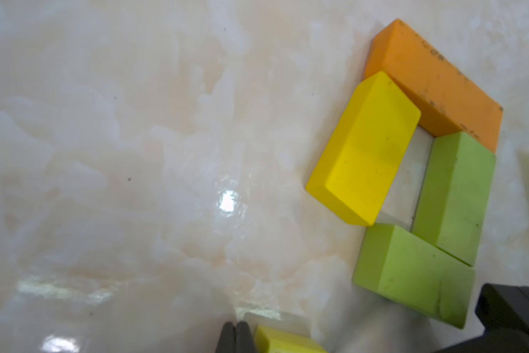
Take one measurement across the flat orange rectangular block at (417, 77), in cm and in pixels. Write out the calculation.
Actual span ≈ 8.8 cm
Endpoints: (373, 40), (496, 146)
Span in the image = √((496 - 373)² + (146 - 40)²) = 162 px
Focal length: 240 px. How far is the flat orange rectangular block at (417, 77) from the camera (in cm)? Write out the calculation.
Distance from the camera = focal length × actual span / span in the image = 240 × 8.8 / 162 = 13.0 cm
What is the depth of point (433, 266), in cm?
11.4
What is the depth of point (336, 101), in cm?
11.8
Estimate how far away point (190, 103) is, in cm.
9.6
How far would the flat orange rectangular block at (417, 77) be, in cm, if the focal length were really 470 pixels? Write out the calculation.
Distance from the camera = focal length × actual span / span in the image = 470 × 8.8 / 162 = 25.5 cm
